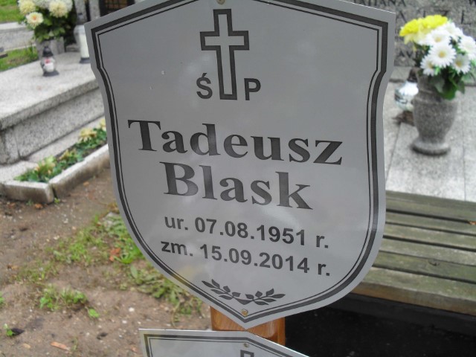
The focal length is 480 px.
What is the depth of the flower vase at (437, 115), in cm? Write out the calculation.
Opposite edges: (426, 77), (413, 150)
Physical size ~ 23.9 cm
Apparent size = sqrt((426 - 413)**2 + (150 - 77)**2) = 74 px
Depth = focal length * physical size / apparent size = 480 * 23.9 / 74 = 155.0 cm
